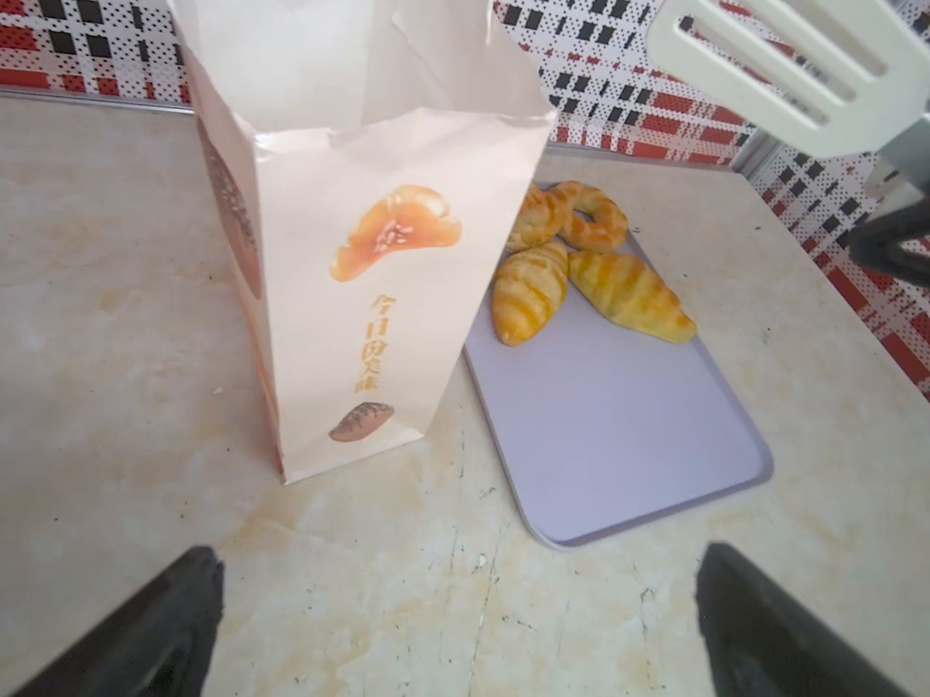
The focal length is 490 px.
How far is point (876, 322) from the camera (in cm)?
70.3
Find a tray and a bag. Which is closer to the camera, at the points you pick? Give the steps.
Tray: pixel (620, 430), depth ≈ 43.6 cm
Bag: pixel (354, 244), depth ≈ 18.7 cm
Depths: 18.7 < 43.6
Answer: bag
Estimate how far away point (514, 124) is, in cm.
18.0
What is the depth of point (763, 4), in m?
0.159
